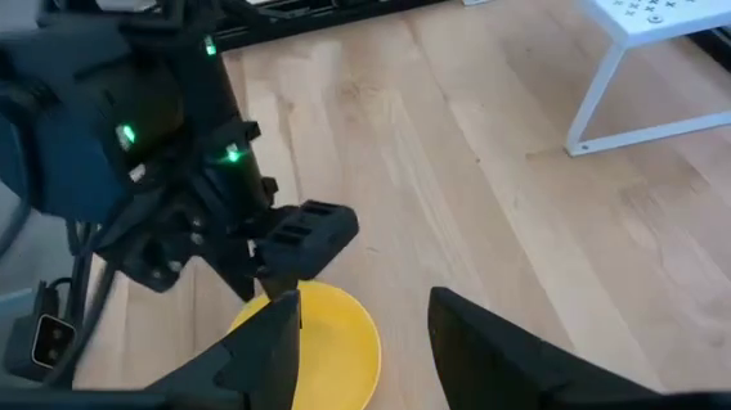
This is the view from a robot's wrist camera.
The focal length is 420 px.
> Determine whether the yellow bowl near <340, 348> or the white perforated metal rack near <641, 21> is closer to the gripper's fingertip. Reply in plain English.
The yellow bowl, it's closer.
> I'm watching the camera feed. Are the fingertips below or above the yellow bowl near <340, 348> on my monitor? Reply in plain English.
The fingertips appear above the yellow bowl near <340, 348> in the picture.
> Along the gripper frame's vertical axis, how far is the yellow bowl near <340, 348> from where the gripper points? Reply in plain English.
You'd move 14.3 cm down.
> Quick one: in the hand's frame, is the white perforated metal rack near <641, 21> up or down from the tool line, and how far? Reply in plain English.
It's 9.8 cm up.
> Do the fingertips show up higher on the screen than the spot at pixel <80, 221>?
No.
